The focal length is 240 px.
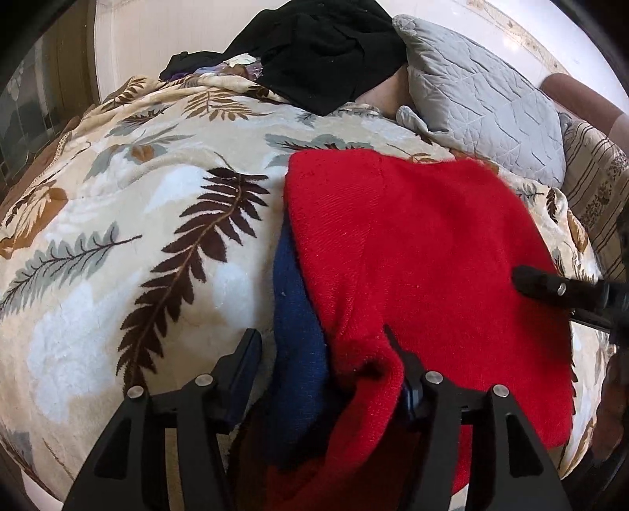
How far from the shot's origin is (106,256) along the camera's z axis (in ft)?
0.44

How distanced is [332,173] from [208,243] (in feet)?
0.31

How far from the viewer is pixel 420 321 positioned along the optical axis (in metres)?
0.11

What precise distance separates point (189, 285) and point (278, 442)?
103 millimetres

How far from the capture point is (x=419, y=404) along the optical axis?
0.07 m

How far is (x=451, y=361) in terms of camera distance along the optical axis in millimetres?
98

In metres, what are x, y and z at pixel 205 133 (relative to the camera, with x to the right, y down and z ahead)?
(-0.142, -0.179, 0.256)

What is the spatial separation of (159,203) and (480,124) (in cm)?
52.2

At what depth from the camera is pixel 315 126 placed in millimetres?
321

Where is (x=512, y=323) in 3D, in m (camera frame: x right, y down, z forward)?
(0.120, 0.032, 0.107)

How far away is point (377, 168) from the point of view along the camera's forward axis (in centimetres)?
16.0

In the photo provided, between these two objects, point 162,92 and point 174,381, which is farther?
point 162,92

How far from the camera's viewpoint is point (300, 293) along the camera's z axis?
0.11 m

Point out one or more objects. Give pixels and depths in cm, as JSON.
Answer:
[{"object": "dark blue cloth", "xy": [295, 315], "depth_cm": 10.1}, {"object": "pillow", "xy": [484, 106], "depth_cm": 31.3}, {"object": "bright red knit garment", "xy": [425, 252], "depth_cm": 13.1}, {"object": "blanket", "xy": [118, 236], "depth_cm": 14.5}]

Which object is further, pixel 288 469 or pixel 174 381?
pixel 174 381

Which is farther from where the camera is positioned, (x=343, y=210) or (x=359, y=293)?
(x=343, y=210)

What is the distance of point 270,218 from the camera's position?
7.21 inches

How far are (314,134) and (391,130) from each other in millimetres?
165
